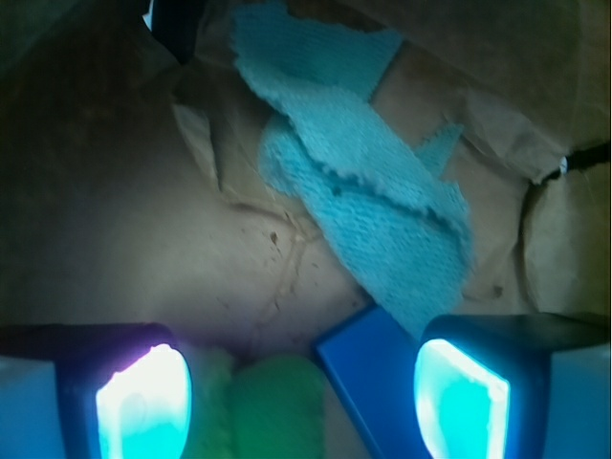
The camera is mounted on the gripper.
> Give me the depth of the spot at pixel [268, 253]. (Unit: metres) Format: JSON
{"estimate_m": 0.127}
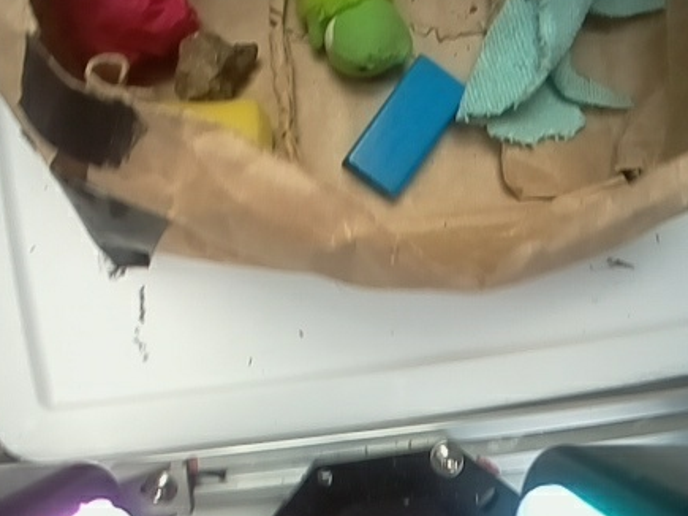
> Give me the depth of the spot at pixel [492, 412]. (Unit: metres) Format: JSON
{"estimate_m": 0.274}
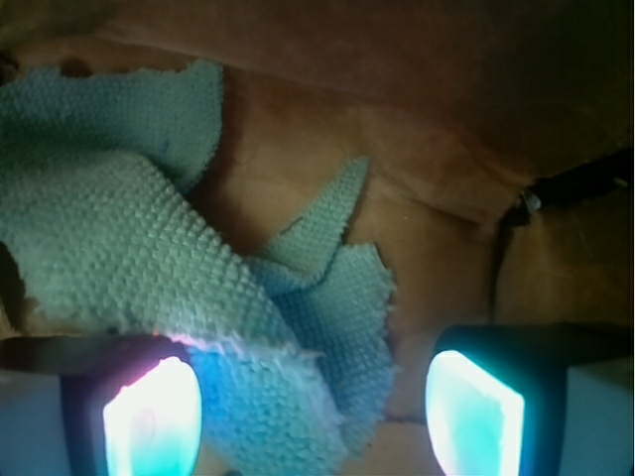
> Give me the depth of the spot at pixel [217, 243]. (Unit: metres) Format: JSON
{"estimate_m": 0.065}
